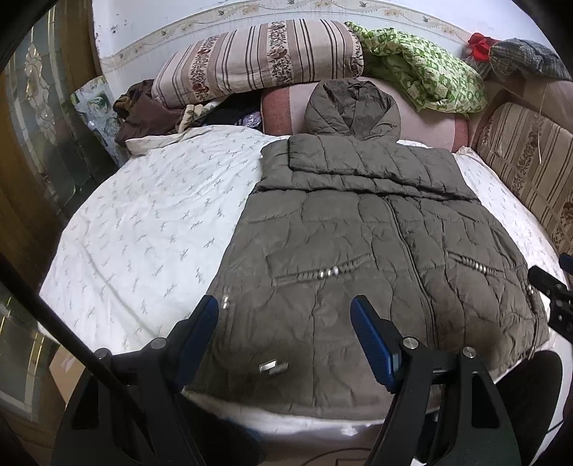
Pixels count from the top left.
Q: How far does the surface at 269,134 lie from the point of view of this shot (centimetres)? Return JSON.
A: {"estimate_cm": 71.7}
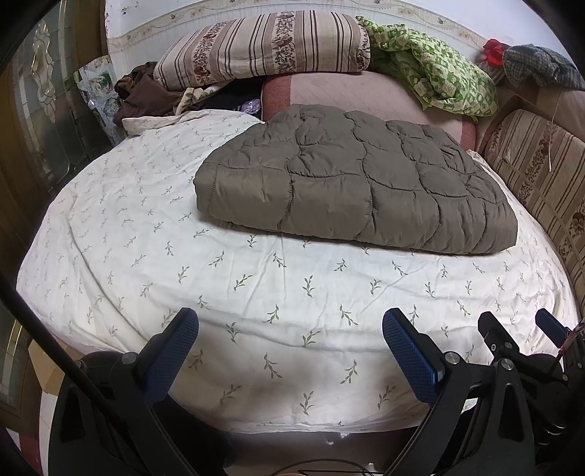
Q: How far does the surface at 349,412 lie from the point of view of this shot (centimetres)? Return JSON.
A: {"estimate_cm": 17.0}
